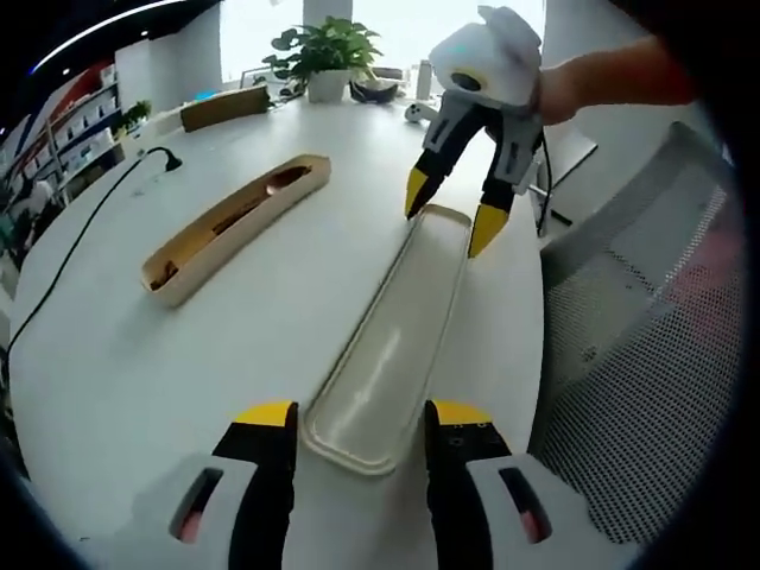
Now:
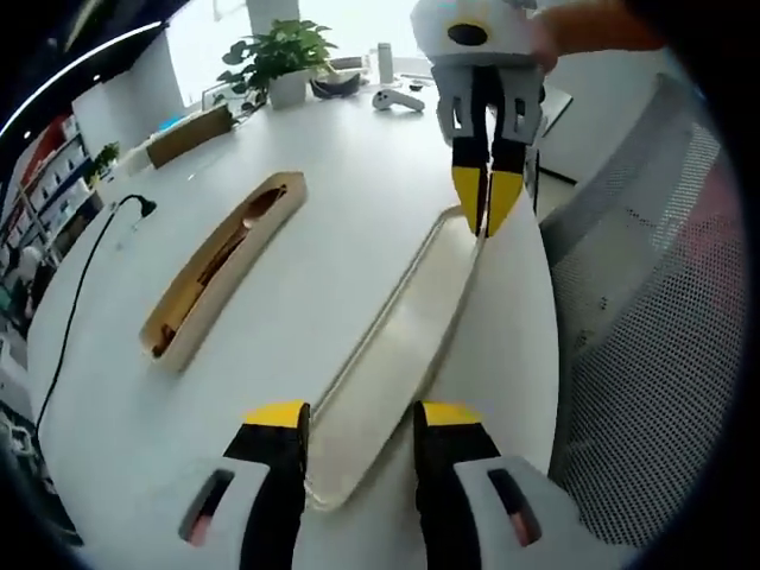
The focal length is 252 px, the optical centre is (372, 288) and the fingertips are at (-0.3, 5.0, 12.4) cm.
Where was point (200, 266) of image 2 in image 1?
[217, 218]
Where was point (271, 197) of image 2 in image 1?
[296, 173]
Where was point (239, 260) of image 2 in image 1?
[255, 219]
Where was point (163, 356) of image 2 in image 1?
[160, 291]
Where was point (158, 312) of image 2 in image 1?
[166, 249]
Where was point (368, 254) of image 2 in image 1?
[377, 238]
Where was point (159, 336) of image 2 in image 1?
[161, 271]
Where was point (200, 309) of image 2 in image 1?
[207, 254]
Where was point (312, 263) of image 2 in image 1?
[324, 235]
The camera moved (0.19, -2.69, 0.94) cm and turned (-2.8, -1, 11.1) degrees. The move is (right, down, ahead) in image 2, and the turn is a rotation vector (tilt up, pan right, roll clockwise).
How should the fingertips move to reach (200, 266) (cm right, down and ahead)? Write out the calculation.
Same point in image 1: (217, 218)
Lens distortion: too large to triangulate
Depth ~ 19.0 cm
Right of the camera ~ -15.6 cm
Down from the camera ~ -2.0 cm
From the fingertips = (right, down, depth) - fingertips = (-15.6, -2.0, 19.0) - (-0.3, 5.0, 12.4) = (-15.3, -7.0, 6.6) cm
Between the fingers? no
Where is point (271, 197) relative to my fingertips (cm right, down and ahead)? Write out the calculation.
Same point in image 1: (296, 173)
Lens distortion: too large to triangulate
Depth ~ 23.1 cm
Right of the camera ~ -10.3 cm
Down from the camera ~ -9.2 cm
From the fingertips = (right, down, depth) - fingertips = (-10.3, -9.2, 23.1) - (-0.3, 5.0, 12.4) = (-10.0, -14.2, 10.7) cm
Between the fingers? no
